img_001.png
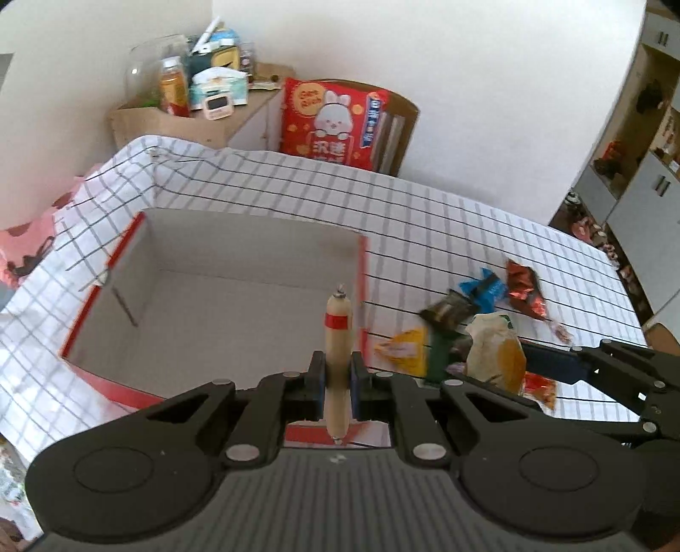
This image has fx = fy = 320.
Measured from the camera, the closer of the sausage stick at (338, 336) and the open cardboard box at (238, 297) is the sausage stick.
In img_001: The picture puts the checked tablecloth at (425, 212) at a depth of 22 inches.
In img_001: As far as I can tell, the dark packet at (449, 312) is 15 inches from the camera.
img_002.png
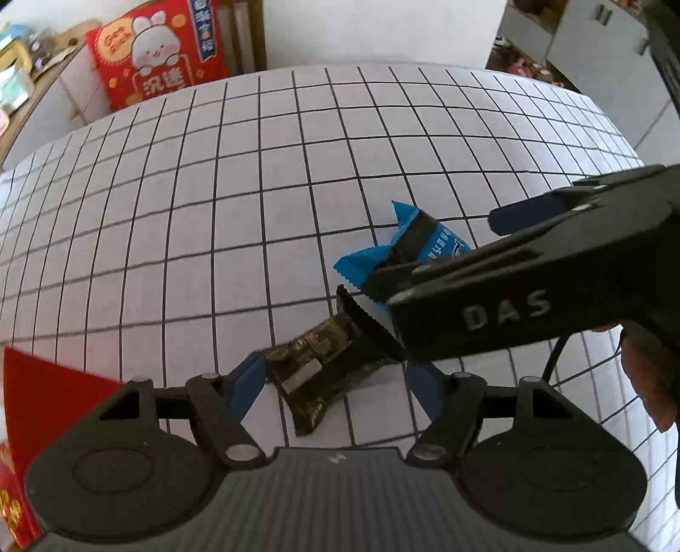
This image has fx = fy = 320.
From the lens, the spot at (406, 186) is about 9 inches away.
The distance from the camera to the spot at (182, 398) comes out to 3 inches.
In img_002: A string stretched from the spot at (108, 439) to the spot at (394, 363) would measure 6 inches.
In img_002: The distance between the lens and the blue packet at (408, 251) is 7 inches.
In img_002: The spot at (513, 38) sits 67 inches from the camera.
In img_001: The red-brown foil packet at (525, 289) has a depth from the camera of 16 inches.
